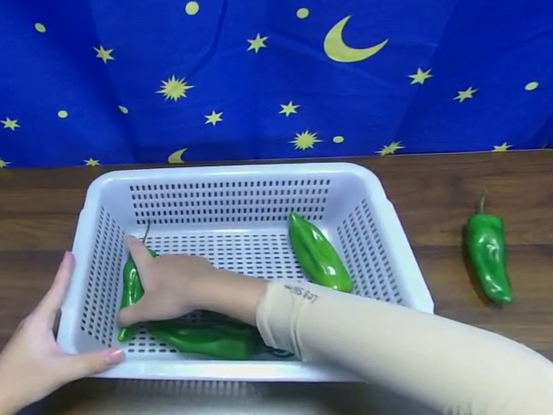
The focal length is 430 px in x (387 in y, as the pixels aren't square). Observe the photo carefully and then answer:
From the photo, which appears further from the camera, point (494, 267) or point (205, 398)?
point (494, 267)

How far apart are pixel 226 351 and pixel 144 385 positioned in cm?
10.2

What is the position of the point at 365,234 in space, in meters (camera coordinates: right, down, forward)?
(0.097, 0.033, 0.539)

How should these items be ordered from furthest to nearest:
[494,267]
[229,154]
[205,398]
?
[229,154]
[494,267]
[205,398]

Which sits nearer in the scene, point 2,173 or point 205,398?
point 205,398

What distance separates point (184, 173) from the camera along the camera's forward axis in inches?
20.99

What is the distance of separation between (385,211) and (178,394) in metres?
0.314

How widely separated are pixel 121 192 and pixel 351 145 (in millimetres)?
357

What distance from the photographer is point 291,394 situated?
48.4cm

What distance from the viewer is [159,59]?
0.490m

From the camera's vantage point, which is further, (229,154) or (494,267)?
(229,154)

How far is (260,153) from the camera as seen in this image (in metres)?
0.686

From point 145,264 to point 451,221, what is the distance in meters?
0.413

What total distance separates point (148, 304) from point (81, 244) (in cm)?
10.7

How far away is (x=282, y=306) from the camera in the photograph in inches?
14.49

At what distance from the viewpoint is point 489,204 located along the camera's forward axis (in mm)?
668

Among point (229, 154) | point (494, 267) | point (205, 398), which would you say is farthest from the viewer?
point (229, 154)

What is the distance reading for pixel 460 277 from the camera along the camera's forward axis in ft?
1.978

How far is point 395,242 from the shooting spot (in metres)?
0.491

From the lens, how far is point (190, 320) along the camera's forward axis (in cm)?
50.9

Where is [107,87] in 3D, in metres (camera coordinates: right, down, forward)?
(-0.210, -0.169, 0.502)

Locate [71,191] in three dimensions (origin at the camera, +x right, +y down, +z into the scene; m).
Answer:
(-0.323, -0.026, 0.631)

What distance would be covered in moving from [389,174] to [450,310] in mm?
229
